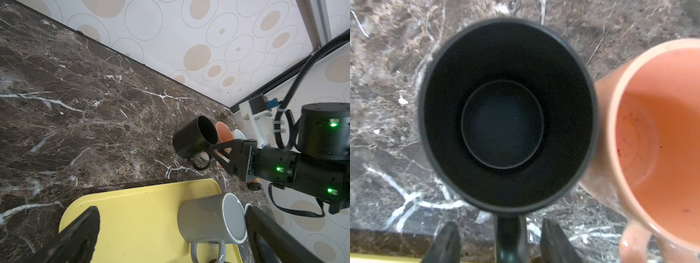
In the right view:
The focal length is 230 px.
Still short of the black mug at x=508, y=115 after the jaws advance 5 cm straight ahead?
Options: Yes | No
Yes
